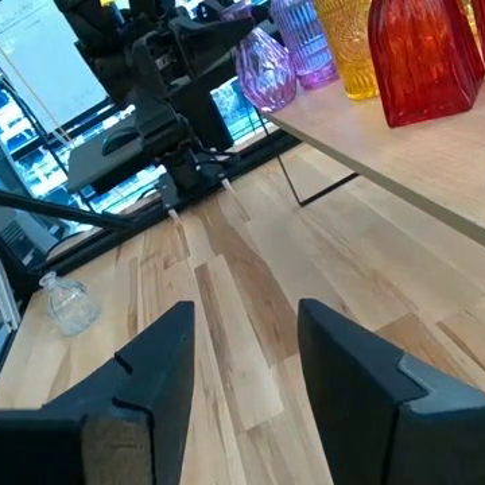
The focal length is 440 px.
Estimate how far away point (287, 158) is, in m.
0.739
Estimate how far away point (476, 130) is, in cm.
24.4
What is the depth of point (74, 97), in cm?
318.0
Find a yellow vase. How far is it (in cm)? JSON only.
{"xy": [346, 26], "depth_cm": 33.8}
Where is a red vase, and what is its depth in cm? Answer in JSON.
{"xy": [427, 59], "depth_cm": 26.2}
